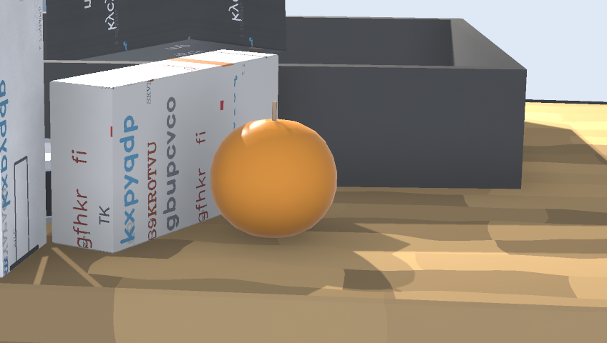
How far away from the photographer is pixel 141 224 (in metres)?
0.779

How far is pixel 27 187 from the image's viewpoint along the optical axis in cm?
74.3

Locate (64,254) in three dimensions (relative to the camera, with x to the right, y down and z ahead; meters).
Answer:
(-0.121, 0.042, 0.760)

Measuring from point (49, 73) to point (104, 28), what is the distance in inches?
6.08

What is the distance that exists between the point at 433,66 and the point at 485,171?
73 mm

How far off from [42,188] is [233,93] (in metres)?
0.133

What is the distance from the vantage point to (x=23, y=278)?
0.715 metres

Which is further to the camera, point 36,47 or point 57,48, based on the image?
point 57,48

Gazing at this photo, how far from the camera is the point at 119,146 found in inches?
29.72

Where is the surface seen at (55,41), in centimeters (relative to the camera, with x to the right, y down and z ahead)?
(-18.1, -9.5, 109.4)

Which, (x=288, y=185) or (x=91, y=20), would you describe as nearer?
(x=288, y=185)

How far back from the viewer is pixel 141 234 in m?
0.780

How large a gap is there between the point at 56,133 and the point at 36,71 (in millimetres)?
36

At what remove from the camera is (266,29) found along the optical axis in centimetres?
105.1

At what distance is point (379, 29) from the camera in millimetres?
1199

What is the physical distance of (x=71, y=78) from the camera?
2.527 ft

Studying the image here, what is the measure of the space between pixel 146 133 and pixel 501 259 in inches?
7.63

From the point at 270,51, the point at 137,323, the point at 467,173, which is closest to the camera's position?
the point at 137,323

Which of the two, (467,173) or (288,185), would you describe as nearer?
(288,185)

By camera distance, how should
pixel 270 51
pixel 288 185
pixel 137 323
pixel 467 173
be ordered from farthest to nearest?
pixel 270 51, pixel 467 173, pixel 288 185, pixel 137 323

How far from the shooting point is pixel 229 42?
1023mm

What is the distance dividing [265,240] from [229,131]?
0.081 m

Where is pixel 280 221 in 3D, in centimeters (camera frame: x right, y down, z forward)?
(-1.2, 2.6, 77.5)
